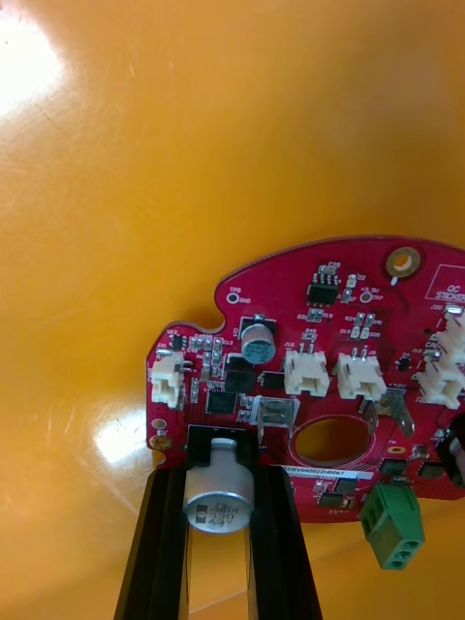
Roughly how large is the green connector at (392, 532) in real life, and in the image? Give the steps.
True size ≈ 2.2 cm
Edges: (385, 485), (399, 568)
Apparent size = √((399 − 385)² + (568 − 485)²) = 84 px
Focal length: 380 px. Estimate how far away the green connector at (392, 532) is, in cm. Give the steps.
Distance = focal length × true size ÷ apparent size = 380 × 2.2 ÷ 84 = 10.0 cm
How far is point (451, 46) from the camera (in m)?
0.068
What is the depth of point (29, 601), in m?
0.119
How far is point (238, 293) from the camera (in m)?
0.077
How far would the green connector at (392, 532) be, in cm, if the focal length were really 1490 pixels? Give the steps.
Distance = focal length × true size ÷ apparent size = 1490 × 2.2 ÷ 84 = 39.0 cm
